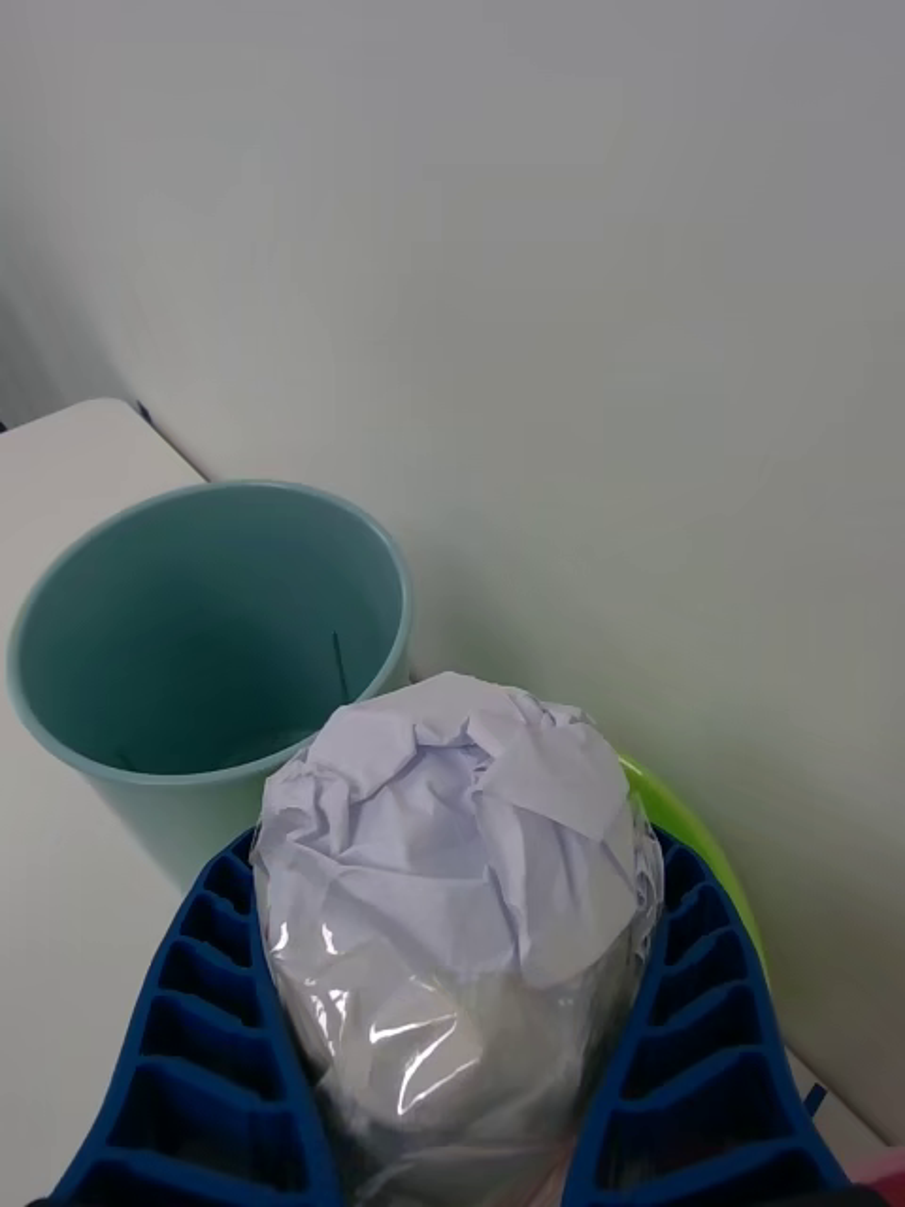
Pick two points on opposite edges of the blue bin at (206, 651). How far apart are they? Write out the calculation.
Real span: about 16.6 cm
Edge pixels: (42, 744), (372, 523)
Span in pixels = sqrt((372 - 42)^2 + (744 - 523)^2) = 397 px
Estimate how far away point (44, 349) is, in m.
1.054
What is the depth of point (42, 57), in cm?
55.8
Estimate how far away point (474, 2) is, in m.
0.247
